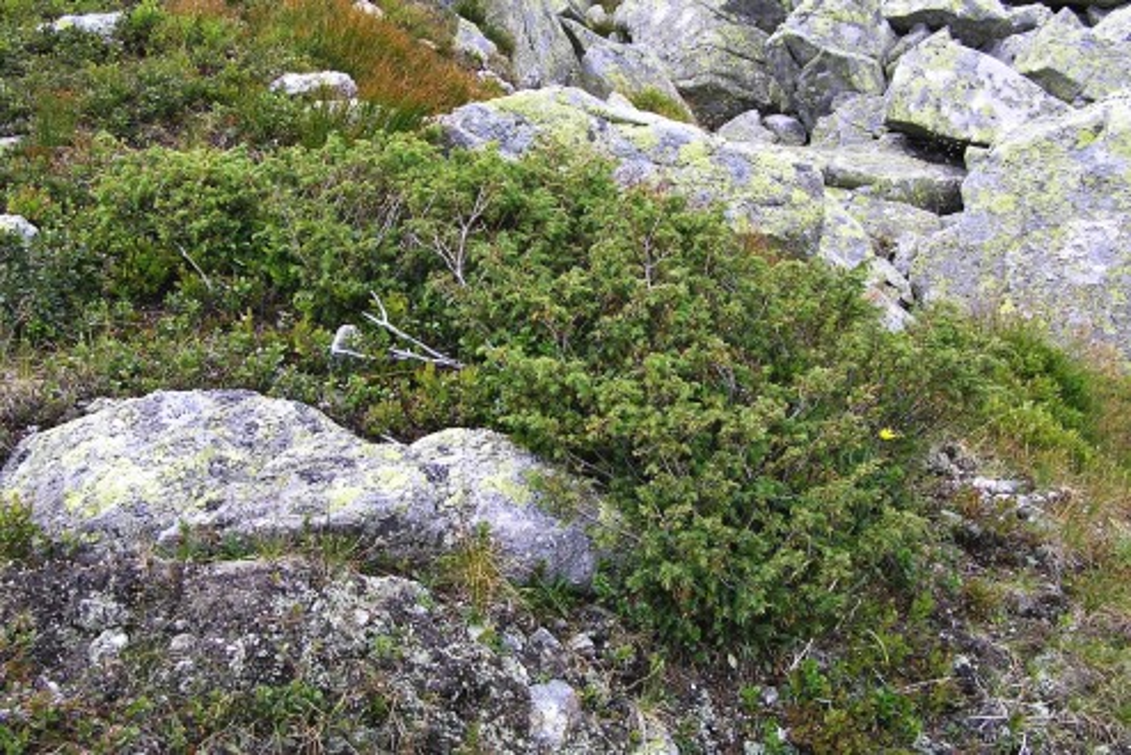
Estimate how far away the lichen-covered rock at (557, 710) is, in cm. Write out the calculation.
Edges: (554, 679), (554, 749)
Actual span ≈ 30.0 cm
Apparent span = 749 - 679 = 70 px
Focal length ≈ 970 px
Distance = focal length × actual span / apparent span = 970 × 30.0 / 70 = 415.7 cm
